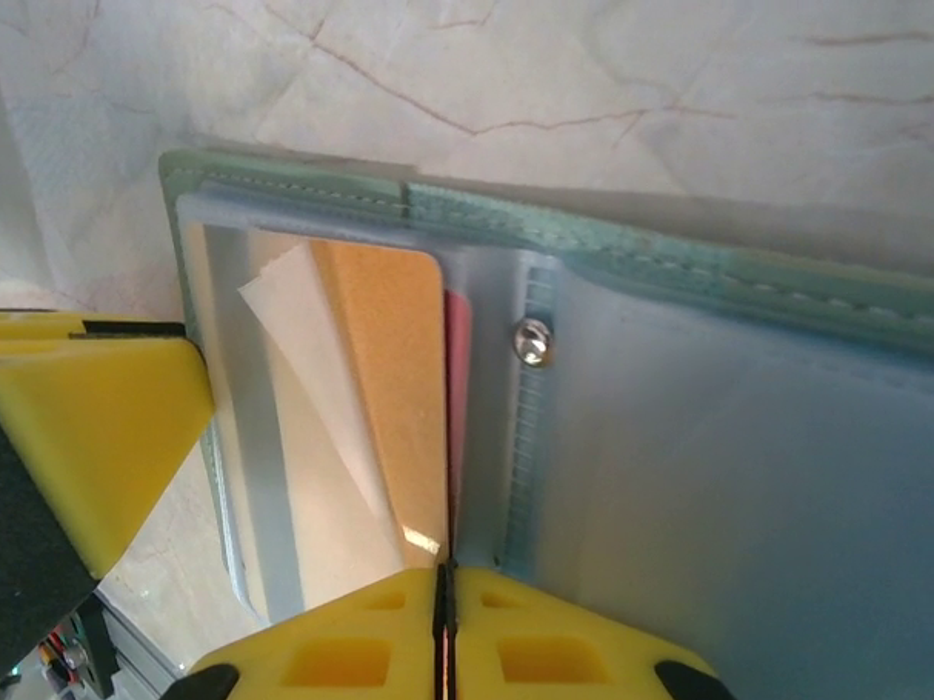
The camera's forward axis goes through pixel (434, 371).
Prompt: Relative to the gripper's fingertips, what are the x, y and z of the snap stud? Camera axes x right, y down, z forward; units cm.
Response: (1.0, -3.8, -1.8)

